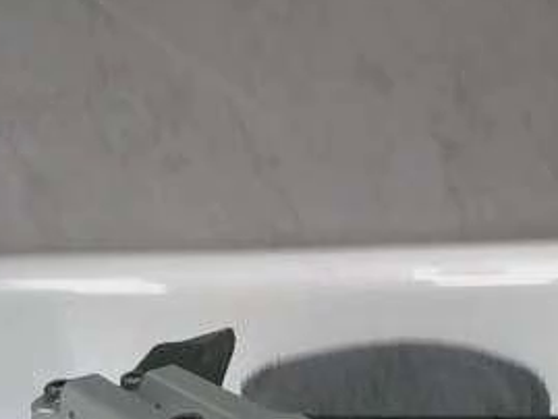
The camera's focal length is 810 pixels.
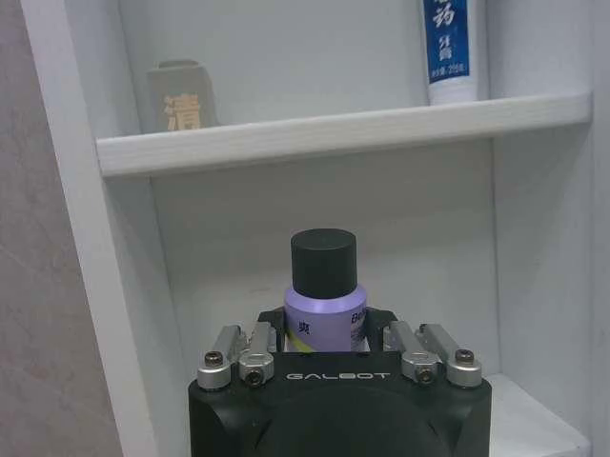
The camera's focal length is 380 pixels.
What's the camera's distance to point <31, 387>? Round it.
Around 0.29 m.

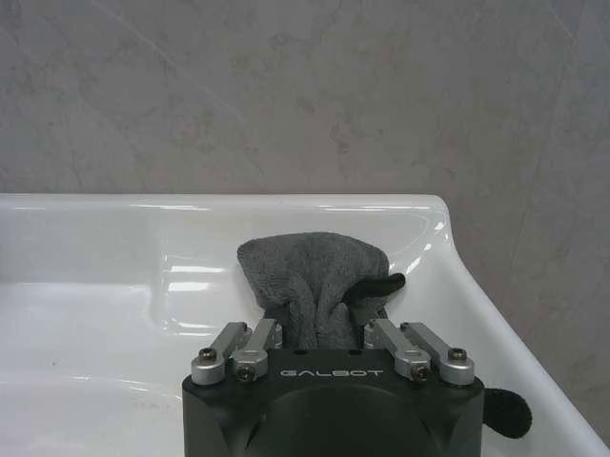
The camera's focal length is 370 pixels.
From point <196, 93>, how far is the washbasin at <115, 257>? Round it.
That's roughly 0.13 m.

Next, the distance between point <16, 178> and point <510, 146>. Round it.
roughly 0.37 m

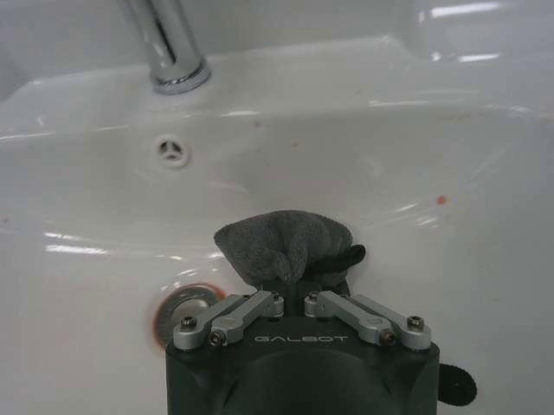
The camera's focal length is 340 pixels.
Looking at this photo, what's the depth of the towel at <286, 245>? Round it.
0.21 m from the camera.

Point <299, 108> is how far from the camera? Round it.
Looks like 0.24 m.

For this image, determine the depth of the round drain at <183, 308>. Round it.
Close to 0.28 m.

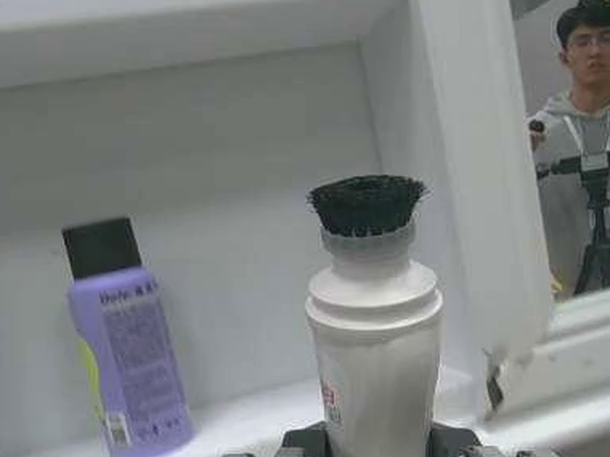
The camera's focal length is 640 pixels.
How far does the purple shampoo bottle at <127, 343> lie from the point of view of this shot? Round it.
0.31 m from the camera.

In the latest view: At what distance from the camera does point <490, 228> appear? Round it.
Point <490, 228> sits about 0.30 m away.

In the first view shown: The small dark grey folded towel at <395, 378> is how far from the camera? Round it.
The depth is 0.29 m.

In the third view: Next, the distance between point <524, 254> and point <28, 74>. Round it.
The distance is about 0.40 m.

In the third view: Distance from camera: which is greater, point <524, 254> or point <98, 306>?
Looks like point <524, 254>.

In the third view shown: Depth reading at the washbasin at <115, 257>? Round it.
It's 0.28 m away.

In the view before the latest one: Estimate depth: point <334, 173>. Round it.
Roughly 0.25 m.

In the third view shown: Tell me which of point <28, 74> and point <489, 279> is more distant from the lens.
Point <489, 279> is more distant.

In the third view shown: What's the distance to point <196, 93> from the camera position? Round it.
0.26 m.

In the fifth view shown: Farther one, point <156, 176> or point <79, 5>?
Point <156, 176> is further away.

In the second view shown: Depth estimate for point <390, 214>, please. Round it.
Maybe 0.29 m.

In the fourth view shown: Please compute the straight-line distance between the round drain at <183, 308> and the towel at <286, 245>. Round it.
0.12 m

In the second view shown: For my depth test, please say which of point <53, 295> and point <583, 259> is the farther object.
It's point <53, 295>.

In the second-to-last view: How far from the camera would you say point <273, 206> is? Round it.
0.27 m or so.

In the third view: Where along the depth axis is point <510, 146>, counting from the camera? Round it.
Depth: 0.28 m.

